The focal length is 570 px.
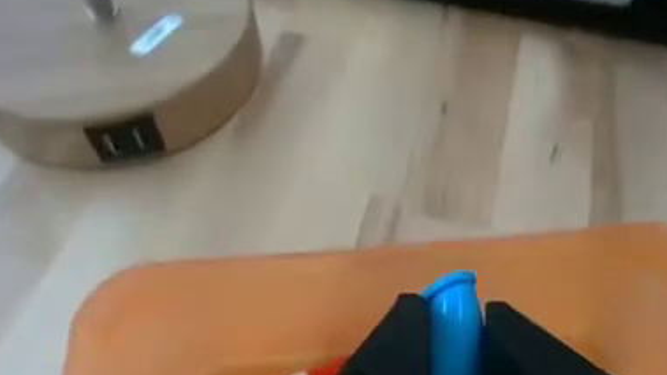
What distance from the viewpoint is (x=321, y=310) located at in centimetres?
21.9

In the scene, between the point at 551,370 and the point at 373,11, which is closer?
the point at 551,370

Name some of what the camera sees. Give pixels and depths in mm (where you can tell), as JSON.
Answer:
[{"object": "orange-red cap", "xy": [324, 374]}, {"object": "blue marker", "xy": [451, 365], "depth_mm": 92}]

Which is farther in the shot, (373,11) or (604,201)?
(373,11)

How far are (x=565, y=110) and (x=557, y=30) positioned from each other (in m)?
0.065

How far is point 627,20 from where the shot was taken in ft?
1.028

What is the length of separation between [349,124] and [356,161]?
0.080ft

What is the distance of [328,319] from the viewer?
0.218 metres

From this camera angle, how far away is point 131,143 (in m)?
0.271

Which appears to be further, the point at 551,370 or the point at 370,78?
the point at 370,78

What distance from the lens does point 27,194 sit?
0.905 feet

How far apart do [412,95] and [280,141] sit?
73 millimetres

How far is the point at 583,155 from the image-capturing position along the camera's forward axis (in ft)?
0.887

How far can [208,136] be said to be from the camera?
0.291m

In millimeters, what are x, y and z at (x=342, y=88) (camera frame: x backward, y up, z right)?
(-307, 51, 6)

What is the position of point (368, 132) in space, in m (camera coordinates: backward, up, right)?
(-0.287, 0.027, 0.018)

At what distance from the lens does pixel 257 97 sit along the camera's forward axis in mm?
306

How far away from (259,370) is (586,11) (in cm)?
26.5
